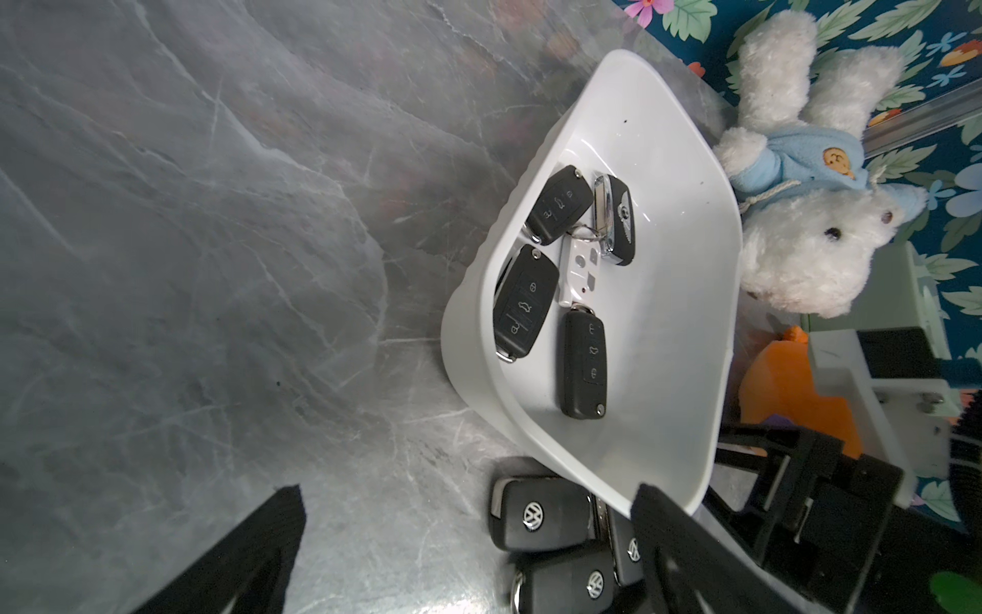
Should the gripper go up or down in the onboard camera view so it's aimed squarely at the black car key at x=564, y=201?
Up
What forward distance along the gripper's axis separates the fingertips from the black car key at x=564, y=201? Round it.
7 inches
side-to-side offset of the white storage box at x=663, y=301 from fingertips
Round it.
Right: 6 inches
What is the remaining forward travel for the fingers to reach the white storage box at x=663, y=301? Round it.
7 inches
